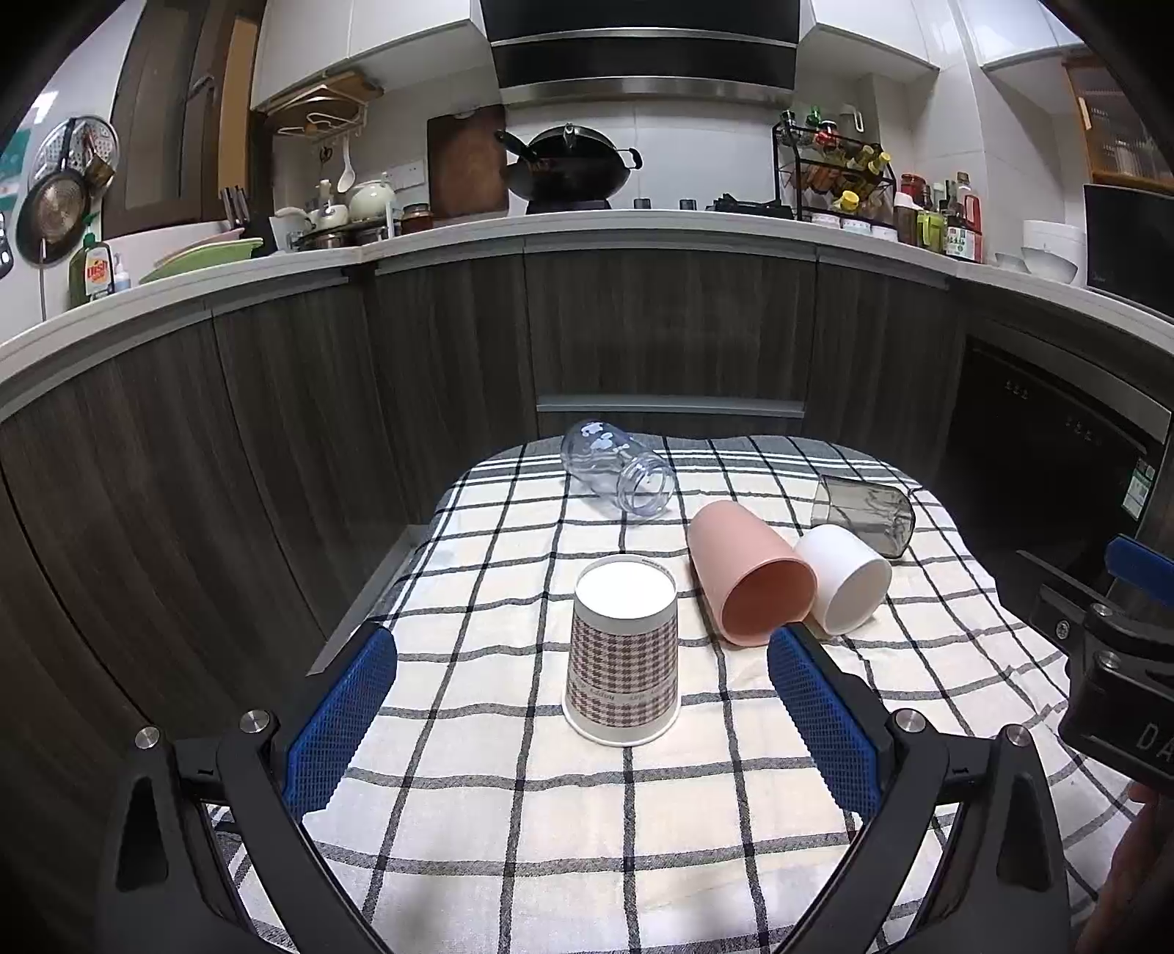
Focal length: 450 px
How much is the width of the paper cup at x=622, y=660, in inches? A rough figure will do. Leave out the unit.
2
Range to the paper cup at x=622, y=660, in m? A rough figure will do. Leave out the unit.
0.20
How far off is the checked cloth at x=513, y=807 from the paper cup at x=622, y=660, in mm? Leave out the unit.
100
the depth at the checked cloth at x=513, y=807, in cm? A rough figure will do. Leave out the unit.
19
